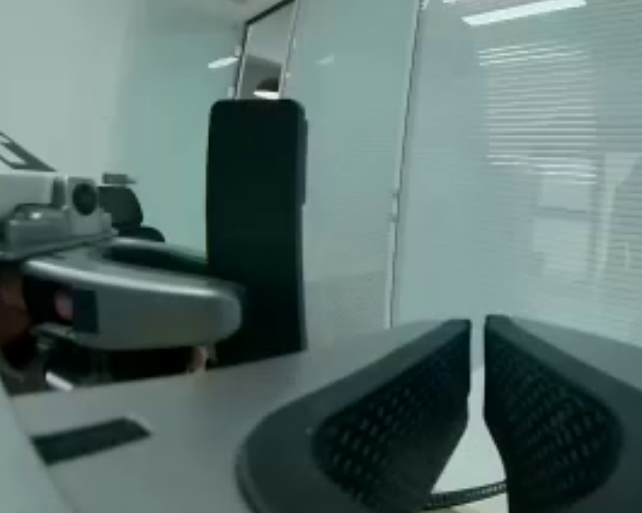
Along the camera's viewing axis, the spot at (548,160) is 2.8 ft out.
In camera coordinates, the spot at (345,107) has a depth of 5.2 ft.
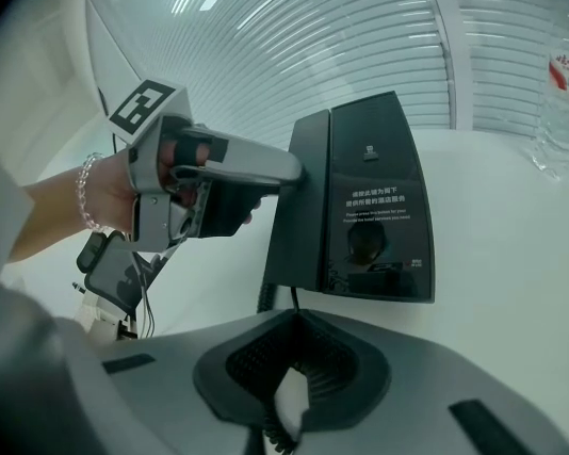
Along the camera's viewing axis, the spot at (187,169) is 0.4 ft out.
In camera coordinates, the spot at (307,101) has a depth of 1.1 ft.
